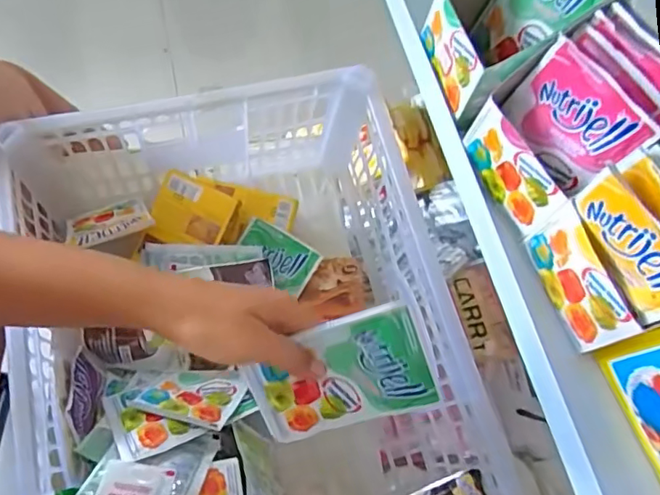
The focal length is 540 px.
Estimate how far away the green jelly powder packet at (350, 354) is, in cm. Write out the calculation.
Endpoints: (253, 398), (424, 348)
True size: about 11.4 cm
Size in pixels = sqrt((424 - 253)^2 + (398 - 348)^2) = 178 px
Depth = focal length * true size / size in pixels = 540 * 11.4 / 178 = 34.6 cm
